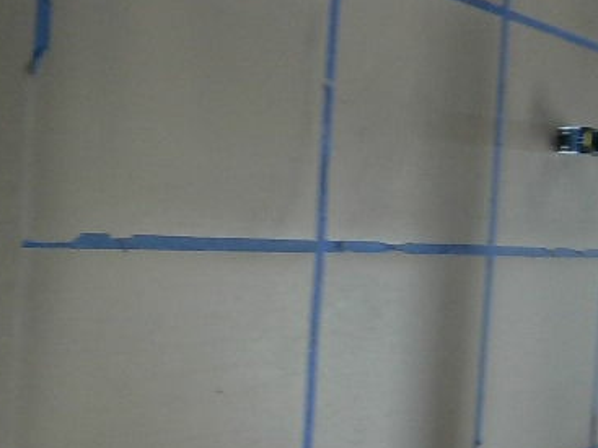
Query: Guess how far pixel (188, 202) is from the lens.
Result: roughly 52.0 centimetres
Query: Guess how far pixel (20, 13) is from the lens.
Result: roughly 43.1 centimetres
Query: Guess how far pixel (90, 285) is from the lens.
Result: roughly 47.8 centimetres
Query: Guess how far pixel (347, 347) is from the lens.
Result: roughly 63.8 centimetres
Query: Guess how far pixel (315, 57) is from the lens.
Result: roughly 58.4 centimetres
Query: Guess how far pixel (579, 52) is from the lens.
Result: roughly 82.3 centimetres
